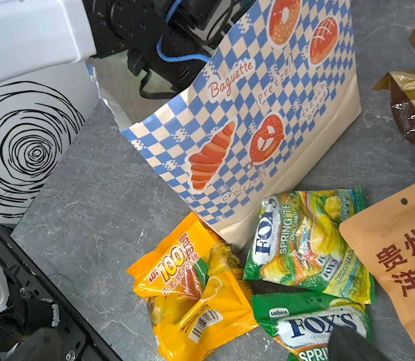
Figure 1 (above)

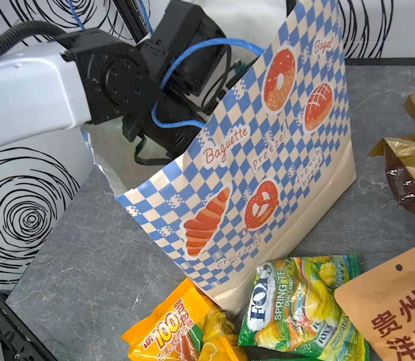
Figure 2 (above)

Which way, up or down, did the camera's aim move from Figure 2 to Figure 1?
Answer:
down
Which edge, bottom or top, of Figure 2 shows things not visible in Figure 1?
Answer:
top
